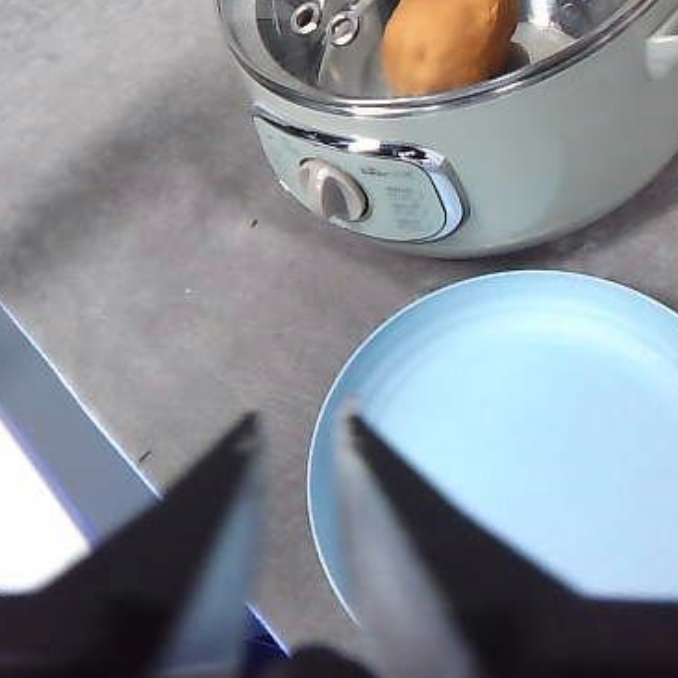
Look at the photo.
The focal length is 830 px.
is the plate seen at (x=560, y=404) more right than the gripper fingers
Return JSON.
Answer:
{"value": true}
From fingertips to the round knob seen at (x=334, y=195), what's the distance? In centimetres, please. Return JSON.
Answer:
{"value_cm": 28.2}
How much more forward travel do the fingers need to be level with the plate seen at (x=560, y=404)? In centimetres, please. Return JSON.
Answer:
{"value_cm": 23.2}
